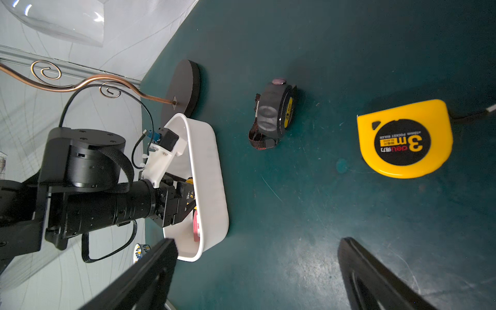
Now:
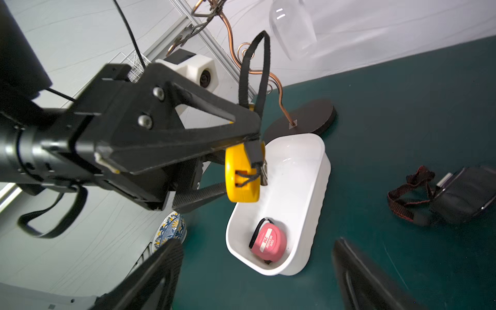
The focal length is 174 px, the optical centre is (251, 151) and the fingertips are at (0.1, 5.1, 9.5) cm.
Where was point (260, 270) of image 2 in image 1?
[190, 259]
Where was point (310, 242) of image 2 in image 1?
[224, 205]
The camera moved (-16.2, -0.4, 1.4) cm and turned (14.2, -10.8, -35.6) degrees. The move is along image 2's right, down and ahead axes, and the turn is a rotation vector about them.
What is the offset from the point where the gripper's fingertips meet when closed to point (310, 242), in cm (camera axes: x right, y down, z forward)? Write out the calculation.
In image 1: (224, 205)
Lens distortion: small
With the camera's turn undone = (224, 205) rotated by (-14.2, 10.8, 35.6) degrees = (212, 233)
Parallax in x = 212 - 310 = -98 px
Pixels from centre = 212 - 251 = -39 px
Depth = (focal length * move right - pixels from centre * move ahead) / parallax = (174 * (-16.2) - (-39) * 1.4) / (-98) = (-2818.8 - (-54.6)) / (-98) = -2764.2 / (-98) = 28.2 cm
Right of the camera ~ 9.6 cm
Down from the camera ~ 13.8 cm
Offset = (right, down, depth) - fingertips = (9.6, 13.8, 28.2) - (0.1, 5.1, 9.5) = (9.5, 8.7, 18.7) cm
Between the fingers? no
